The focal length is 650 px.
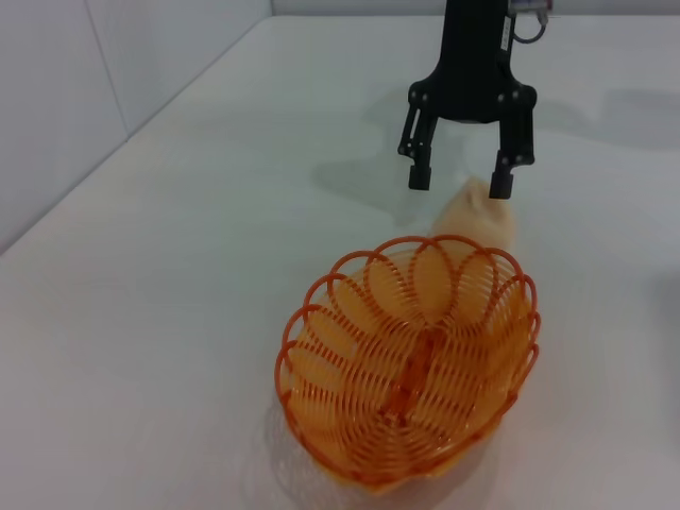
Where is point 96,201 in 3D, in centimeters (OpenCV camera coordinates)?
(-21.2, -5.1, 58.3)

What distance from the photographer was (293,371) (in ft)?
1.263

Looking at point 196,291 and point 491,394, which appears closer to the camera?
point 491,394

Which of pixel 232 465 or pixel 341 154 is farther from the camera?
pixel 341 154

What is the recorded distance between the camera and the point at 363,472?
326mm

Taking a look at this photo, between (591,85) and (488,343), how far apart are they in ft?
1.358

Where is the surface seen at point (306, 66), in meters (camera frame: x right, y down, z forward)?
(-0.032, -0.235, 0.797)

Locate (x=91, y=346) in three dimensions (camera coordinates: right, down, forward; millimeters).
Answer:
(-161, 60, 437)

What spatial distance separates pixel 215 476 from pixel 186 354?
0.097 meters

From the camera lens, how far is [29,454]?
372mm

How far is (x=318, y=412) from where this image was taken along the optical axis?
0.367 meters

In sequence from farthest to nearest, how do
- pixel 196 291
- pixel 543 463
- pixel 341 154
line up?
pixel 341 154 > pixel 196 291 > pixel 543 463

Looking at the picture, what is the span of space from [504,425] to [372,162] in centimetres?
30.7

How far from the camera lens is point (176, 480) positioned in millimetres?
351

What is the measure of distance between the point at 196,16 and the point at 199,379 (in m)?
0.511

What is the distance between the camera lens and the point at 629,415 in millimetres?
360

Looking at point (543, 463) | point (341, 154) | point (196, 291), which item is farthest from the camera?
point (341, 154)

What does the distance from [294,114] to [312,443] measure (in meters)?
0.432

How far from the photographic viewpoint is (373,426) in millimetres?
358

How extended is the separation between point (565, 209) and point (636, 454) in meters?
0.228

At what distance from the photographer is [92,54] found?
23.73 inches

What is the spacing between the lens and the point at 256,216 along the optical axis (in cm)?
54.6

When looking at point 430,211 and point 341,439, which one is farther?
point 430,211
